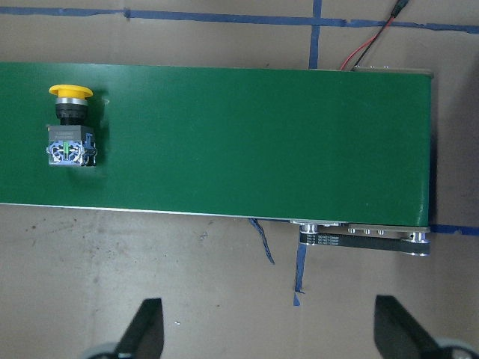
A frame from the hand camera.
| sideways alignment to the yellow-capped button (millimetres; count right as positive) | -178 |
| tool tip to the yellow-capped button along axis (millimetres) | 198 |
